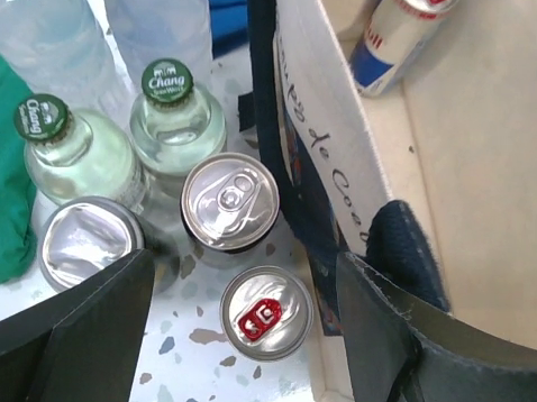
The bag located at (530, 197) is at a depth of 11 inches.
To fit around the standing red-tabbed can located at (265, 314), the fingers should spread 2 inches.
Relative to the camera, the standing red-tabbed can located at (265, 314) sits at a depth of 9 inches.
